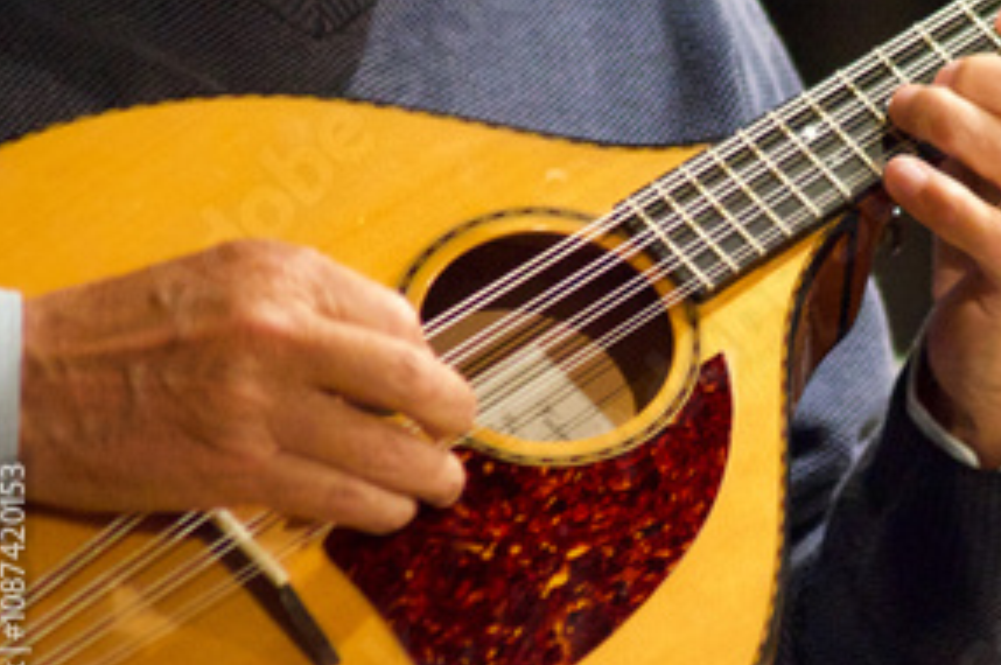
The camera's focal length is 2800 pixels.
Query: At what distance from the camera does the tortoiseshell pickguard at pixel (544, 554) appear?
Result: 81.9 centimetres
